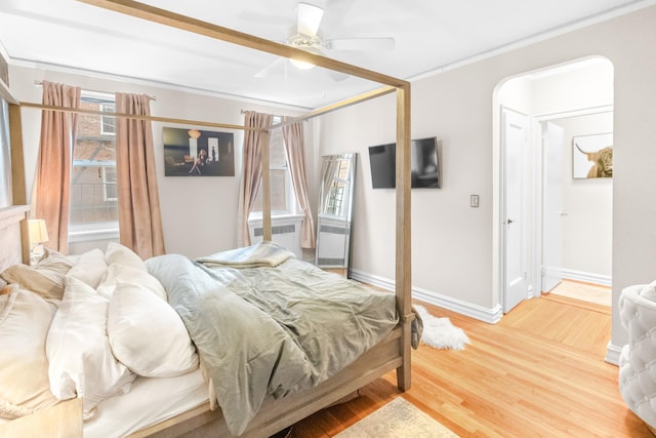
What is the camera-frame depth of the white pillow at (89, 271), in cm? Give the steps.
Edges: (102, 251), (81, 281)
Real span across the line of sight ≈ 22.5 cm
Span in pixels = √((102 - 81)² + (281 - 251)²) = 37 px
Focal length ≈ 340 px
Distance = focal length · real span / span in pixels = 340 · 22.5 / 37 = 206.8 cm
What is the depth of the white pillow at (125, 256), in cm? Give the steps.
Edges: (105, 259), (145, 264)
Real span across the line of sight ≈ 27.1 cm
Span in pixels = √((145 - 105)² + (264 - 259)²) = 40 px
Distance = focal length · real span / span in pixels = 340 · 27.1 / 40 = 230.3 cm
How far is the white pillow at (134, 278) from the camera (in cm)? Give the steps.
Edges: (96, 288), (165, 291)
Real span across the line of sight ≈ 39.0 cm
Span in pixels = √((165 - 96)² + (291 - 288)²) = 69 px
Distance = focal length · real span / span in pixels = 340 · 39.0 / 69 = 192.2 cm
